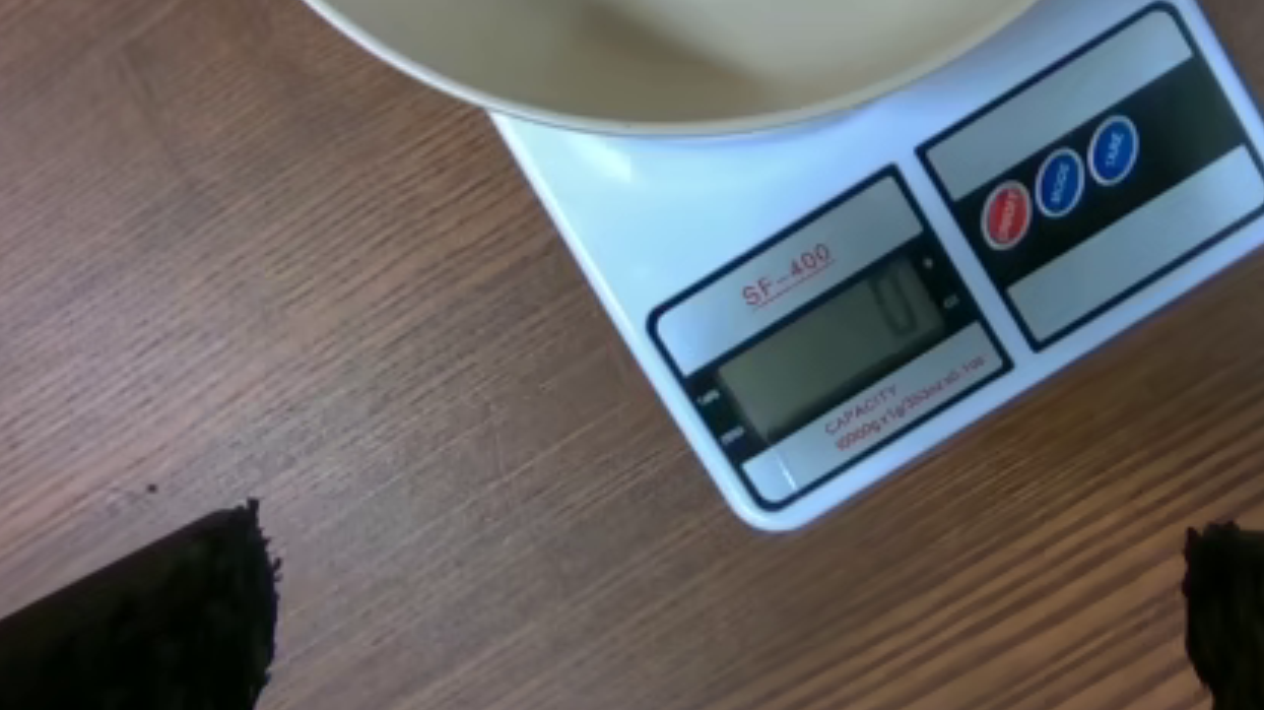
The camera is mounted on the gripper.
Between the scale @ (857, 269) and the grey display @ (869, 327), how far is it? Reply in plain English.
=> They're about 1.4 cm apart.
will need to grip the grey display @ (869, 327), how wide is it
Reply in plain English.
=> I'd say 1.8 cm.
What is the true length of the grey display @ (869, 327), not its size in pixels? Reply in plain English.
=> around 5.1 cm
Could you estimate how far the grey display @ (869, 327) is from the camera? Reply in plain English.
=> Depth: 22.9 cm.
